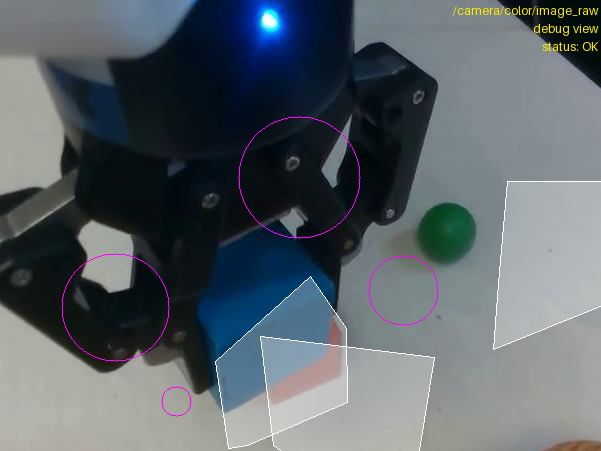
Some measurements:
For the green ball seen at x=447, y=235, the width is 4.5 cm.
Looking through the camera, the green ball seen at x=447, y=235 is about 45.6 cm away.
